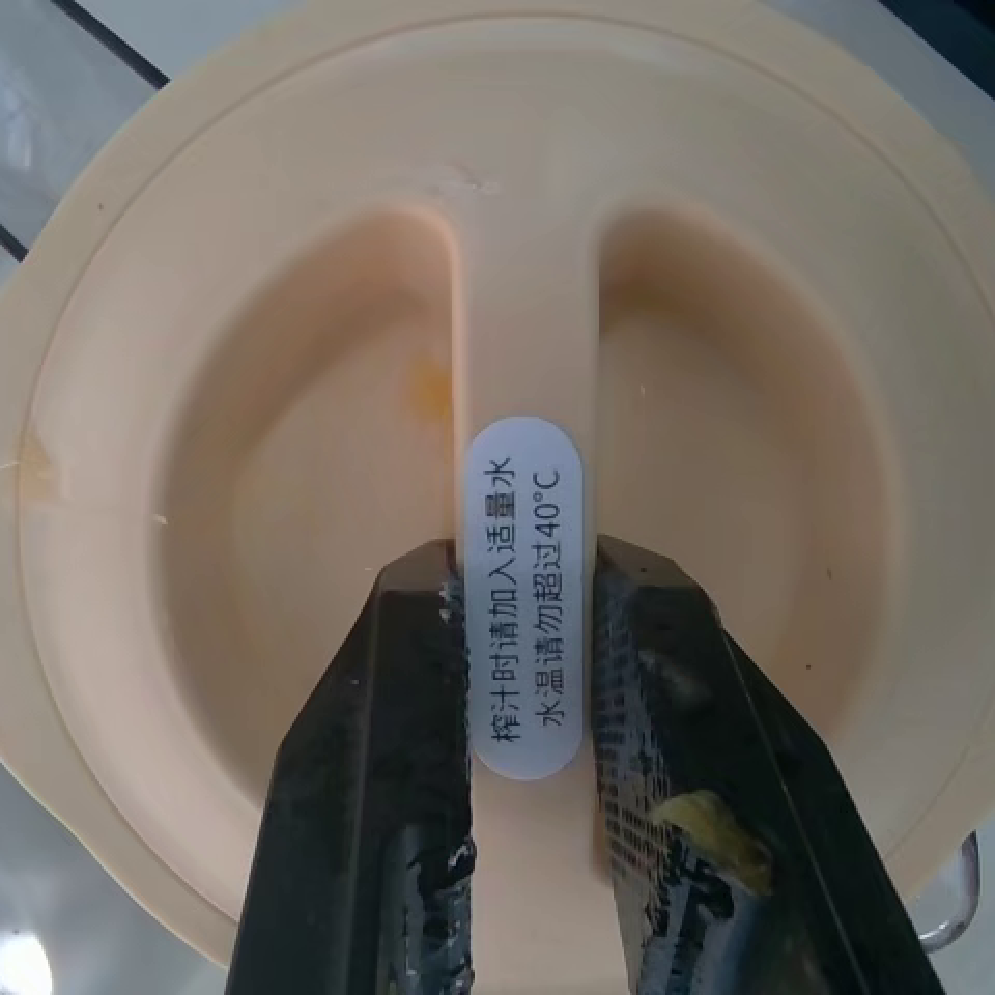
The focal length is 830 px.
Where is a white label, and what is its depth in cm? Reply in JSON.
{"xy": [525, 564], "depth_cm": 8.9}
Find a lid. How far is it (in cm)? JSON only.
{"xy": [654, 229], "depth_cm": 9.7}
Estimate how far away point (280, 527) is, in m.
0.114
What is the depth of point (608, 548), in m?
0.093
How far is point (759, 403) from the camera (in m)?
0.109
